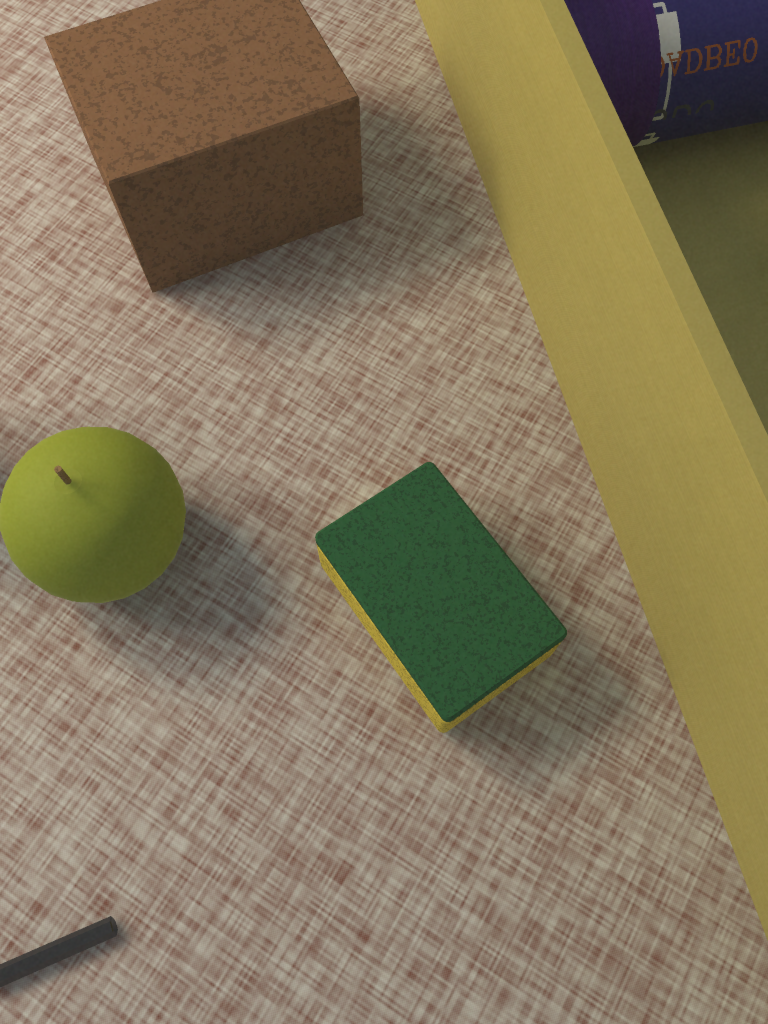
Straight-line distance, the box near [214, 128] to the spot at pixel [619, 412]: two hundred one millimetres.
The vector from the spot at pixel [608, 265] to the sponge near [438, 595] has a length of one hundred thirty-four millimetres.
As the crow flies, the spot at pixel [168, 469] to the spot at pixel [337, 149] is one hundred sixty-five millimetres.
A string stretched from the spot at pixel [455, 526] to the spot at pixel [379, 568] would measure thirty-four millimetres.
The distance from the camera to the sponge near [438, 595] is three hundred nineteen millimetres.
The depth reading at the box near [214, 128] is three hundred fifty-five millimetres.
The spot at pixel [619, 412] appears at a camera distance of three hundred thirty millimetres.
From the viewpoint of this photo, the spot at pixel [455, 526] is three hundred thirty millimetres away.
